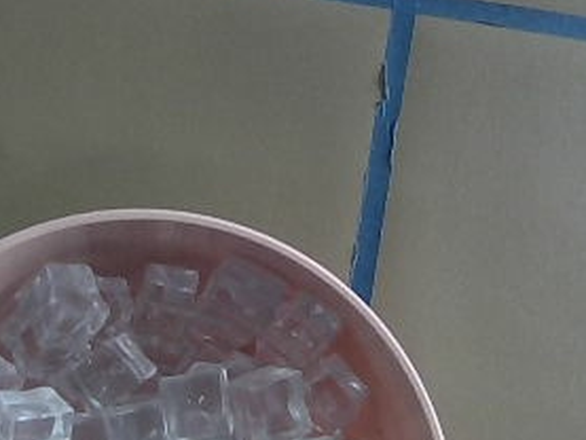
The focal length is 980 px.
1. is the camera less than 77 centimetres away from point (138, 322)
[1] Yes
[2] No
1
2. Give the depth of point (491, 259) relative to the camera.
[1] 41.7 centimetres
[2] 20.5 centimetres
1
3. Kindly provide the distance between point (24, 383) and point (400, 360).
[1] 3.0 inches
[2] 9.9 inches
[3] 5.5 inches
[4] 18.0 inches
3
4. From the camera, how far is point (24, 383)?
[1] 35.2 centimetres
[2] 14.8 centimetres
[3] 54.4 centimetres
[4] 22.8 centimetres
1
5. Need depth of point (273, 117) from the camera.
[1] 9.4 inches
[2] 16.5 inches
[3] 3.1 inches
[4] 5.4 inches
2
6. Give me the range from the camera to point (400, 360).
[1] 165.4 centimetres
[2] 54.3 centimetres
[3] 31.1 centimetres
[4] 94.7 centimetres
3
